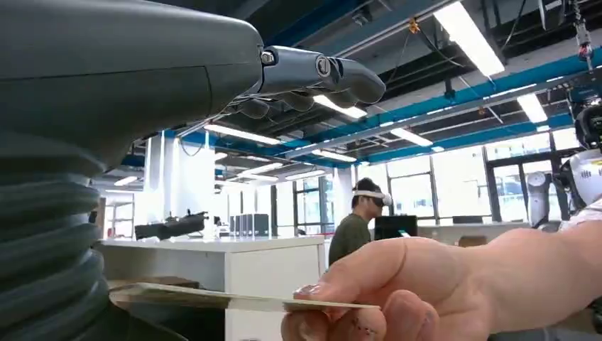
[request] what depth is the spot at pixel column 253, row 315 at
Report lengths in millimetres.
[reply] about 452 millimetres
